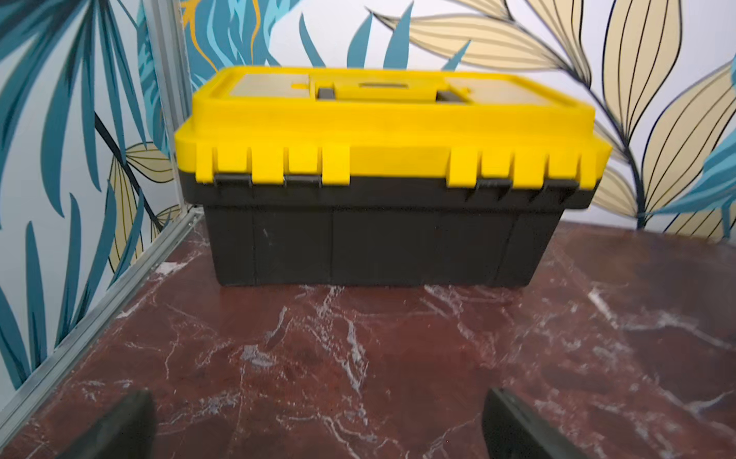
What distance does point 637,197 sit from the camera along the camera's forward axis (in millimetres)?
534

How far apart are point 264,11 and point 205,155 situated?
0.262 metres

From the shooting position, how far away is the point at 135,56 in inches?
14.65

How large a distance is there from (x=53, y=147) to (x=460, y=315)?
1.361 feet

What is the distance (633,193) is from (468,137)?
1.222ft

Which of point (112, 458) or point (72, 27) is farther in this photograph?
point (72, 27)

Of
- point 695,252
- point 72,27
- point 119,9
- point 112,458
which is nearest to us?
point 112,458

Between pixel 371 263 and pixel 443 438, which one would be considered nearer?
pixel 443 438

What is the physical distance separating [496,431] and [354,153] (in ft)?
0.672

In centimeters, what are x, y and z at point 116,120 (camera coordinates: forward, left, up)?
(35.7, 29.1, 11.8)

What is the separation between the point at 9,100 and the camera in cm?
23.4

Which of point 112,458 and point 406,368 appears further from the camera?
point 406,368

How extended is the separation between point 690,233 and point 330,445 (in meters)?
0.583

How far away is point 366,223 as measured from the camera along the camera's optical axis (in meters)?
0.318

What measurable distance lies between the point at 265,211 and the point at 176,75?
280mm

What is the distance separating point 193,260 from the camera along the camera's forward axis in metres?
0.371

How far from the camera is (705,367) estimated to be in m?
0.354

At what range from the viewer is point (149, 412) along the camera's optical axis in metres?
0.090

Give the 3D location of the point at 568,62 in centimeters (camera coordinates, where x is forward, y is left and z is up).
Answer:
(44.7, -23.6, 19.0)

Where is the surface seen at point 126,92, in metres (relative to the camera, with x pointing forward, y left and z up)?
(0.367, 0.287, 0.153)

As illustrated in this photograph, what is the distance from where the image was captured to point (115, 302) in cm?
32.6

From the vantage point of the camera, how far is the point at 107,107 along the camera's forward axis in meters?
0.341

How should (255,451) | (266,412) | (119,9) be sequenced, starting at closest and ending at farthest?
(255,451)
(266,412)
(119,9)
